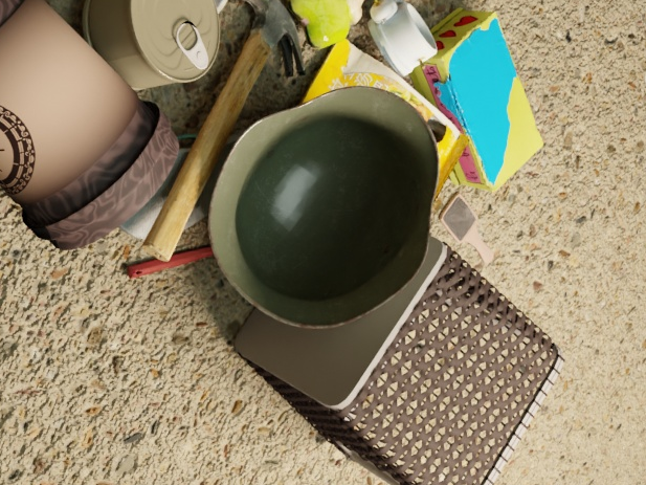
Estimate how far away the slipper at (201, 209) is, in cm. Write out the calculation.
Opposite edges: (193, 135), (128, 234)
Actual span across the line of sight ~ 13.3 cm
Span in pixels = sqrt((193 - 128)**2 + (234 - 135)**2) = 118 px
Focal length ~ 960 px
Depth = focal length * actual span / span in pixels = 960 * 13.3 / 118 = 108.2 cm
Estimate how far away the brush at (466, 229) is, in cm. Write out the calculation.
Opposite edges: (447, 203), (492, 261)
Actual span across the line of sight ~ 10.5 cm
Span in pixels = sqrt((492 - 447)**2 + (261 - 203)**2) = 73 px
Depth = focal length * actual span / span in pixels = 960 * 10.5 / 73 = 138.1 cm
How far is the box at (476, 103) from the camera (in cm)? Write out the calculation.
Opposite edges: (442, 19), (503, 185)
Actual span across the line of sight ~ 23.6 cm
Span in pixels = sqrt((503 - 442)**2 + (185 - 19)**2) = 177 px
Depth = focal length * actual span / span in pixels = 960 * 23.6 / 177 = 128.0 cm
